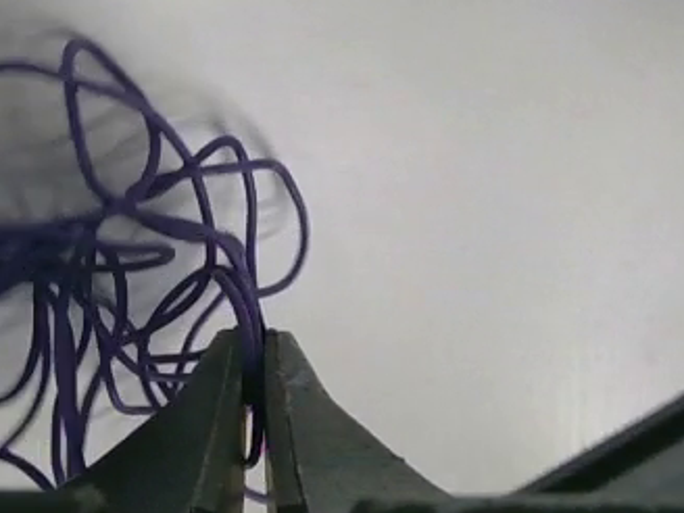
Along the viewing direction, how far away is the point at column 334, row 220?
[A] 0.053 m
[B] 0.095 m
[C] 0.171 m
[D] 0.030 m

C

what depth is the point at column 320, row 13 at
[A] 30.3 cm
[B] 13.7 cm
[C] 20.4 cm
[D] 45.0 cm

B

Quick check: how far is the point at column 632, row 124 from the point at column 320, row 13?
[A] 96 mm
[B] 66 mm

A

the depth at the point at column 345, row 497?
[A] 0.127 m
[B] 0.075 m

B

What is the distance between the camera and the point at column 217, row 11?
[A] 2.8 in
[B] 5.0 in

B

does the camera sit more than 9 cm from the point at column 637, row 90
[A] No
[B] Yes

B

